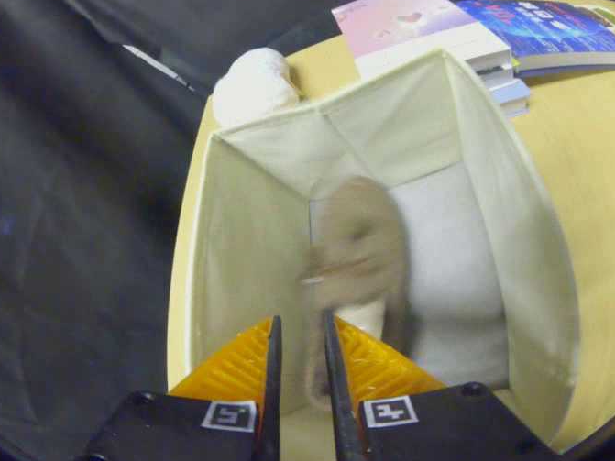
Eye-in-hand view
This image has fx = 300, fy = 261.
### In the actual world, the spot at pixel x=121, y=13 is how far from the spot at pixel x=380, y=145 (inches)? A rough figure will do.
I get 28in.

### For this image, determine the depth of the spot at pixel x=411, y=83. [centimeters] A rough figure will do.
Estimated at 17cm.

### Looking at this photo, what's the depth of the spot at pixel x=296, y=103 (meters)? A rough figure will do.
The spot at pixel x=296, y=103 sits about 0.41m away.

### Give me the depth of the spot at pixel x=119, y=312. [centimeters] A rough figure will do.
50cm, roughly.

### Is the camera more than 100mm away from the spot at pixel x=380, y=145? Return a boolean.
true

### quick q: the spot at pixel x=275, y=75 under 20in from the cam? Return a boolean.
true

